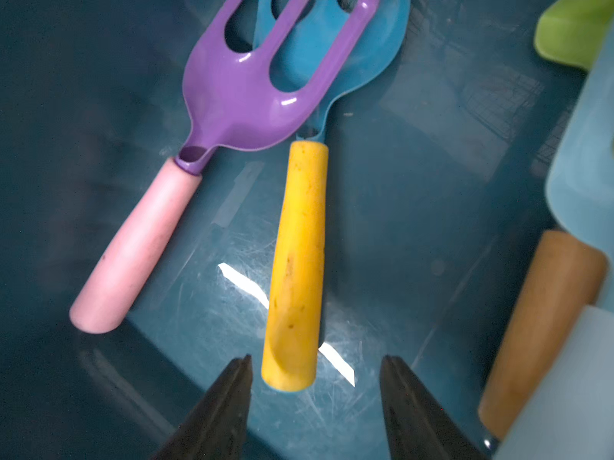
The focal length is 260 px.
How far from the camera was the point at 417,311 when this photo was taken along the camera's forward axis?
12.1 cm

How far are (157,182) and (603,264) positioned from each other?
0.182 metres

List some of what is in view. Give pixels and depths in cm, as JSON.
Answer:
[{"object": "yellow handle", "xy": [299, 259], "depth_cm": 10.6}]

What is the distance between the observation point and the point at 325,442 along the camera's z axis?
138 mm

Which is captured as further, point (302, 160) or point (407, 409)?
point (302, 160)

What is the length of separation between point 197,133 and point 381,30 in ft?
0.303

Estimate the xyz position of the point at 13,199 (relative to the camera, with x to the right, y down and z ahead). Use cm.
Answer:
(-11.3, -1.1, 10.0)

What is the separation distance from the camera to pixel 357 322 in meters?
0.128

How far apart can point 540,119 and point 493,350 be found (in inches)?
3.70

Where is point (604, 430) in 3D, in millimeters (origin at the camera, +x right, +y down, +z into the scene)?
(87, 55, 75)

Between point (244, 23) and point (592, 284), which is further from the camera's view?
point (244, 23)

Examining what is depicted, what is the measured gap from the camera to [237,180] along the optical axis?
13.3 centimetres

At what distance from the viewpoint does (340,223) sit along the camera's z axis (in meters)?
0.125

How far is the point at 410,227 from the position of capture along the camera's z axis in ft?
0.387

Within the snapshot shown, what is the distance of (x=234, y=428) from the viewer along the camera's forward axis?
8.0 cm

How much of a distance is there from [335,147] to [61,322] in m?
0.172

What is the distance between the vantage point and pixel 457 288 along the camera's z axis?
11.6 cm

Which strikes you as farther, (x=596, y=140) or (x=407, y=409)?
(x=596, y=140)
